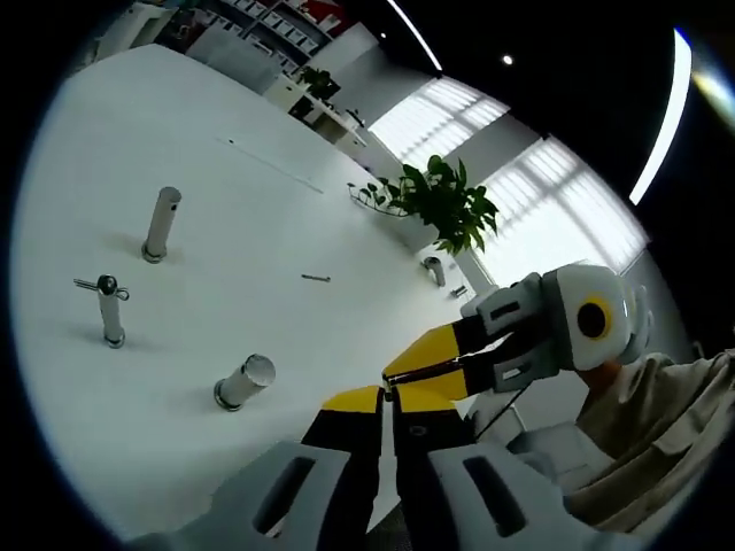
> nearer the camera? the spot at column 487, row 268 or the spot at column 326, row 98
spot at column 487, row 268
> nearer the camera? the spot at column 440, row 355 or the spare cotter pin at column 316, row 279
spot at column 440, row 355
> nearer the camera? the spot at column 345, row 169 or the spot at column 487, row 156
spot at column 345, row 169
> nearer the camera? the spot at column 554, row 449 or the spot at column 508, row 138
spot at column 554, row 449
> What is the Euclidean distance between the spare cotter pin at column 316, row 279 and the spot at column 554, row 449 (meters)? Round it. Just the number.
1.7
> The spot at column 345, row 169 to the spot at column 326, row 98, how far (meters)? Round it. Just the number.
3.0
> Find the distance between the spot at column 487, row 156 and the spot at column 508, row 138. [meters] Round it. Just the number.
0.4
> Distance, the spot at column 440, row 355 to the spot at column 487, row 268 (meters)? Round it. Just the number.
2.4
